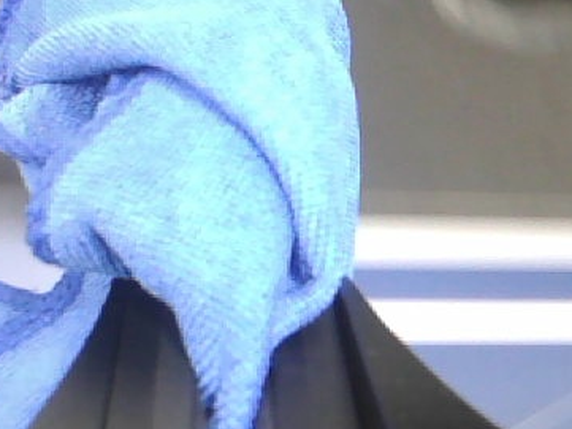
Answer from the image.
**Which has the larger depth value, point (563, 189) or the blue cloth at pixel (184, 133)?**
Point (563, 189)

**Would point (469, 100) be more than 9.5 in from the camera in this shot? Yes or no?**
Yes

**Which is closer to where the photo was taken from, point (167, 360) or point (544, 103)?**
Point (167, 360)

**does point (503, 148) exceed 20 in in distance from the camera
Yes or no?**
No

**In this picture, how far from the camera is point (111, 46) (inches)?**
4.1 in

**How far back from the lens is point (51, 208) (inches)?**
3.8 in

